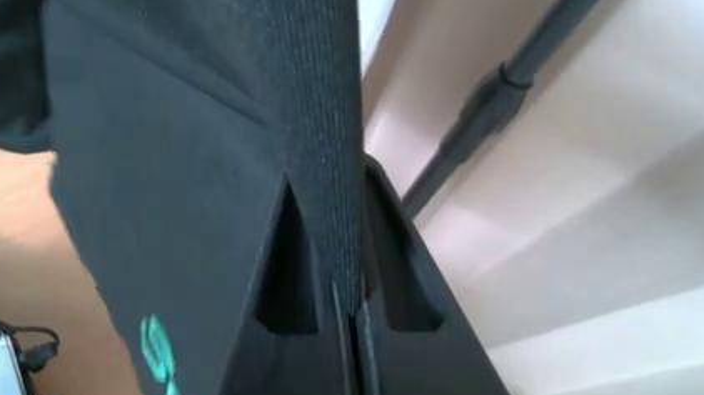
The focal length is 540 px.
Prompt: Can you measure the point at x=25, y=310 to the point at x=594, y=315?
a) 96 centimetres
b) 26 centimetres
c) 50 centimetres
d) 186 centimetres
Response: a

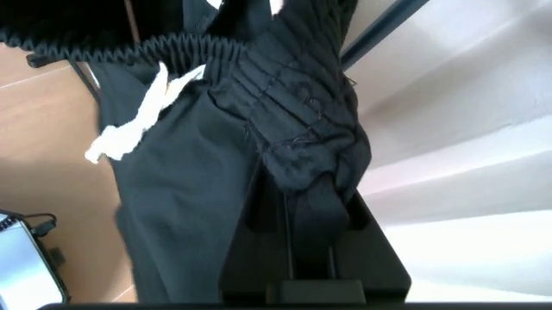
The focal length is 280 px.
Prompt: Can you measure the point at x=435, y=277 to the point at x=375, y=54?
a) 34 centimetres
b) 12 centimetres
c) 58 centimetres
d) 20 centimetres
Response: c

